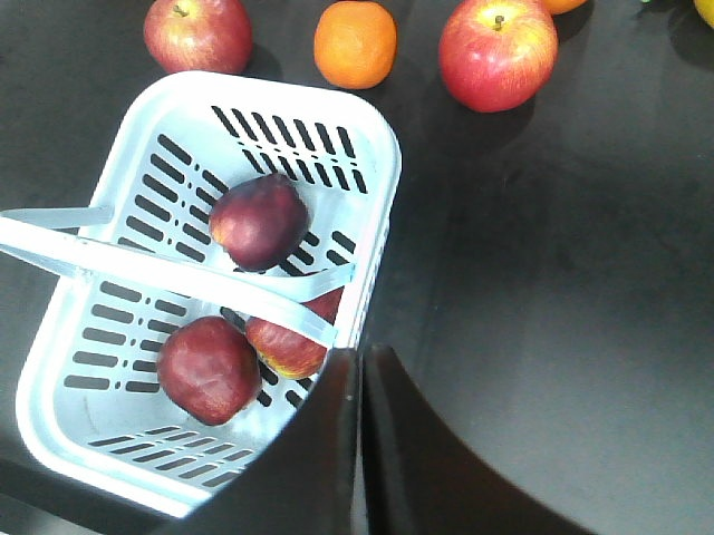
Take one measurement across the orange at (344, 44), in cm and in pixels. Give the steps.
Physical size: about 7.5 cm
Edge pixels: (314, 44), (396, 44)
Size in pixels = 396 - 314 = 82 px
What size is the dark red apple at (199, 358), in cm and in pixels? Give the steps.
Physical size: about 8.0 cm
Edge pixels: (176, 331), (241, 408)
Size in pixels = sqrt((241 - 176)^2 + (408 - 331)^2) = 101 px
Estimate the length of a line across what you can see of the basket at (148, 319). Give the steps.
Physical size: about 30.1 cm
Edge pixels: (20, 429), (382, 118)
Size in pixels = sqrt((382 - 20)^2 + (429 - 118)^2) = 477 px
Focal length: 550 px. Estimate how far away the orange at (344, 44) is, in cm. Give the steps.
Distance from the camera = focal length * physical size / size in pixels = 550 * 7.5 / 82 = 50.3 cm
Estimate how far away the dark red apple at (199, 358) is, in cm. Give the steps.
Distance from the camera = focal length * physical size / size in pixels = 550 * 8.0 / 101 = 43.6 cm
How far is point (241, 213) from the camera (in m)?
0.465
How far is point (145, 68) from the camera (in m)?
0.610
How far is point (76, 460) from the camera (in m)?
0.347
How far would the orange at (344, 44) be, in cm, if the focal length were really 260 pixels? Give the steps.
Distance from the camera = focal length * physical size / size in pixels = 260 * 7.5 / 82 = 23.8 cm
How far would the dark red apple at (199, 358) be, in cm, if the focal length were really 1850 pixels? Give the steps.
Distance from the camera = focal length * physical size / size in pixels = 1850 * 8.0 / 101 = 146.5 cm
